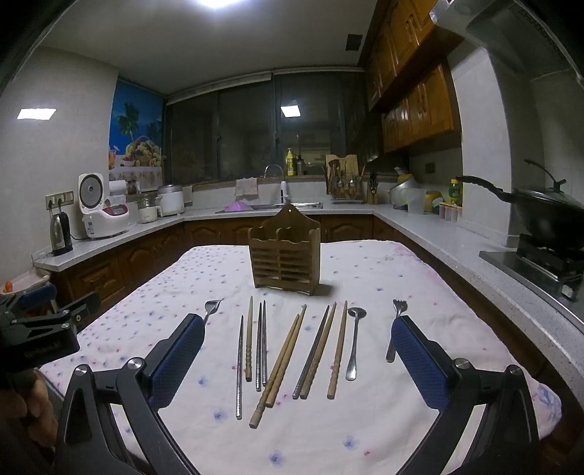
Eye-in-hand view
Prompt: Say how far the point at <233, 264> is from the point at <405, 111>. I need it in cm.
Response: 148.4

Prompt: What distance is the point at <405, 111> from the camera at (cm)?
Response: 120.2

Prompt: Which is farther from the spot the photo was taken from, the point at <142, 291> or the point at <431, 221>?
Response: point at <431, 221>

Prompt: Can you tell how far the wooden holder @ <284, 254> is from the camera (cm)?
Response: 46.5

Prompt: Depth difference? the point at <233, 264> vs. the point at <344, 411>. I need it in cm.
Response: 46.7

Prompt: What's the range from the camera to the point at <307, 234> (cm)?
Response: 49.9

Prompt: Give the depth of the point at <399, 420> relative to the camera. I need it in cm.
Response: 16.9

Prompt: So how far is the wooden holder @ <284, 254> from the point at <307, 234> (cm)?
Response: 7.3

